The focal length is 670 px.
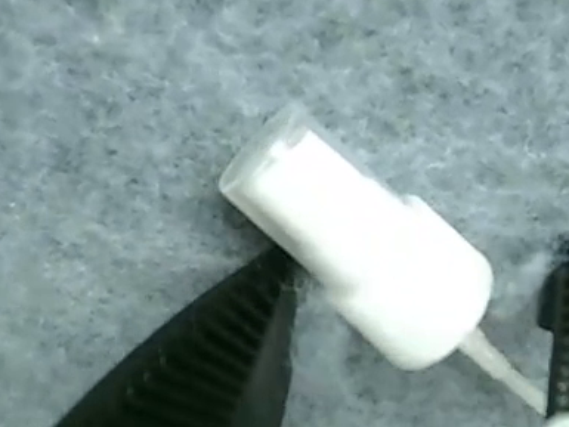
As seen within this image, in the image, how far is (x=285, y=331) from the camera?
0.117 metres

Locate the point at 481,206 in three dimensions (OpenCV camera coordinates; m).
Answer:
(0.034, -0.001, 0.114)

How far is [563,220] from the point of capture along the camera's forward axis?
114 millimetres

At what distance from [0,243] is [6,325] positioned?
17 mm

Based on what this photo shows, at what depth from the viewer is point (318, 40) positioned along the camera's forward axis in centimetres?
10.2

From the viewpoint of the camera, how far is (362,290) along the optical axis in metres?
0.111

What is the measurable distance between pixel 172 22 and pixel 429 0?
0.129ft

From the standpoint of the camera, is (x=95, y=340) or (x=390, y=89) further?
(x=95, y=340)

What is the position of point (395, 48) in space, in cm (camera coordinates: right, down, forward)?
(1.7, -2.6, 10.1)

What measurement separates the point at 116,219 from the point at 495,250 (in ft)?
0.218

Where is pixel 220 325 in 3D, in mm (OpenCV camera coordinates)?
(-10, 17, 107)

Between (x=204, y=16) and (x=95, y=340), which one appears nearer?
(x=204, y=16)

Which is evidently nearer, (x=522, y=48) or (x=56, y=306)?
(x=522, y=48)

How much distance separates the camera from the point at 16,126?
0.364ft

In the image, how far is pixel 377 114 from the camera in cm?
10.7

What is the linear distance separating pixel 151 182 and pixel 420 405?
6.8 cm

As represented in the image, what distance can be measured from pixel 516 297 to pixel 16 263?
0.089 m

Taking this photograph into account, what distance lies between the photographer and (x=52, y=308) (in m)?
0.126

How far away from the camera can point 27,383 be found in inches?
5.26

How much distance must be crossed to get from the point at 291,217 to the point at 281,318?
0.018 meters

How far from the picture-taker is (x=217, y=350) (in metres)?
0.103
